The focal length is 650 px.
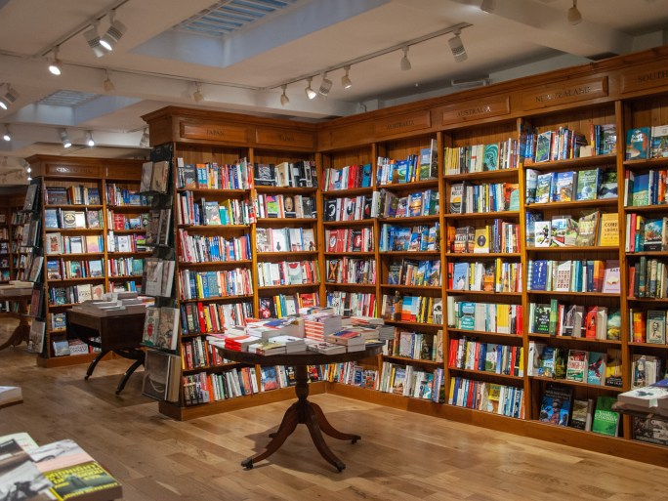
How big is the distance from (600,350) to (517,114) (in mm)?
1955

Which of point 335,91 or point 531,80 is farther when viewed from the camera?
point 335,91

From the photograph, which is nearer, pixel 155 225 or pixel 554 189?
pixel 554 189

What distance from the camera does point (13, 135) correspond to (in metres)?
8.04

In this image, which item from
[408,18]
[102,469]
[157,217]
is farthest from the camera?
[157,217]

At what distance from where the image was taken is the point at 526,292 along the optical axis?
5.19 meters

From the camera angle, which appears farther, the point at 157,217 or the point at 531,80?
the point at 157,217

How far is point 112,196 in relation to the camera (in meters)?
9.58

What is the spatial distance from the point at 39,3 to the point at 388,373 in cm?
425

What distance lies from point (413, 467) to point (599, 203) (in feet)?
7.71

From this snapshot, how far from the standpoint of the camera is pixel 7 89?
602 cm

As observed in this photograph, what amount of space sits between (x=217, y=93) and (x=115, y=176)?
4.03 meters

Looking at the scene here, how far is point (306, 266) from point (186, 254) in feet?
4.55

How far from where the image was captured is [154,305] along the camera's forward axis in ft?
20.7

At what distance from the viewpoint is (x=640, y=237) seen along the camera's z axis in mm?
4562

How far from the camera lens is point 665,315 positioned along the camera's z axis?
448 cm

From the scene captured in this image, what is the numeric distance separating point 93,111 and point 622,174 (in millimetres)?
5653

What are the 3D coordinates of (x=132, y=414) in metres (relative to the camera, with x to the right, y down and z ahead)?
(-1.91, 1.55, 6.19)

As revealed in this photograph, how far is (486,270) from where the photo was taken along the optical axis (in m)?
5.62

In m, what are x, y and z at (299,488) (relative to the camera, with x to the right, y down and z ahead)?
(-0.22, 1.53, 4.17)

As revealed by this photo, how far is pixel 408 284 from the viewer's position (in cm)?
614

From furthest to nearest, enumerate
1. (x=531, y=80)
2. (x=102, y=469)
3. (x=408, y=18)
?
(x=531, y=80), (x=408, y=18), (x=102, y=469)

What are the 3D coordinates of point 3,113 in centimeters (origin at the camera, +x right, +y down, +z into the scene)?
(-369, -153, 733)
